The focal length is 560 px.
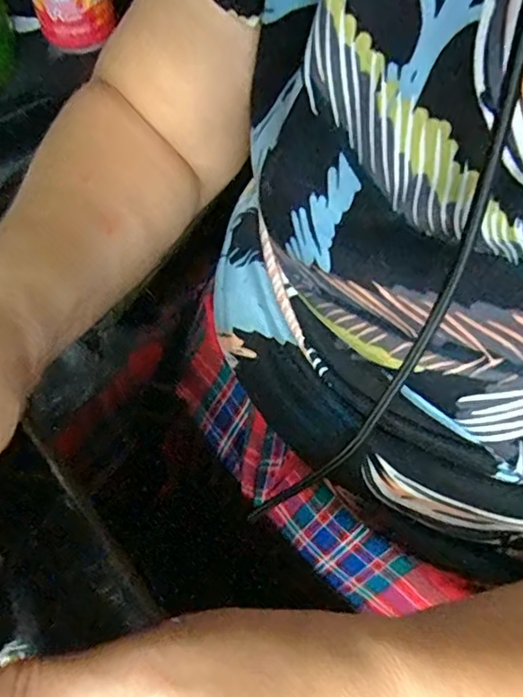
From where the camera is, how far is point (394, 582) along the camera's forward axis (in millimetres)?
296

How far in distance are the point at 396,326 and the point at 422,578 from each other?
146 mm

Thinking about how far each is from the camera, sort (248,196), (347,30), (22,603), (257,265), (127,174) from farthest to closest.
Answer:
(248,196), (257,265), (127,174), (347,30), (22,603)

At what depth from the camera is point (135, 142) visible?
29.0 cm

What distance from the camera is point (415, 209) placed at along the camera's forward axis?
208 mm

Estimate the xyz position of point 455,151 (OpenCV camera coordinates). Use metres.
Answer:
(0.064, -0.064, 0.204)

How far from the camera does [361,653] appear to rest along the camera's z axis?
0.452 feet

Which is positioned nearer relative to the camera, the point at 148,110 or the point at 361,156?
the point at 361,156

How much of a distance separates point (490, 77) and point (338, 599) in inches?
10.56

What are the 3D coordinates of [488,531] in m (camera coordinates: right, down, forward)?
(0.107, 0.088, 0.266)

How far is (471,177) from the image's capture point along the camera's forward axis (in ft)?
0.656

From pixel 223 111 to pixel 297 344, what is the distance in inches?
4.71

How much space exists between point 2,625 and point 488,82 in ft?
0.782

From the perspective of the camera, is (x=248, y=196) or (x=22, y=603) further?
(x=248, y=196)

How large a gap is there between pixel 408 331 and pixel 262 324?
0.292 feet

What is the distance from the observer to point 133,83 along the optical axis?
0.986 feet

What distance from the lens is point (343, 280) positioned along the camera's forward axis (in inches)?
9.55

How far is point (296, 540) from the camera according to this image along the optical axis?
0.317m

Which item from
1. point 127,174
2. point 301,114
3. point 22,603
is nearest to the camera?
point 22,603

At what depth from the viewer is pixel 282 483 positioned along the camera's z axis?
310mm

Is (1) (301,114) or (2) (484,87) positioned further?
(1) (301,114)

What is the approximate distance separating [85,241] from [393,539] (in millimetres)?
206

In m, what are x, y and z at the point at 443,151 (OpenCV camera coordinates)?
(0.060, -0.065, 0.206)
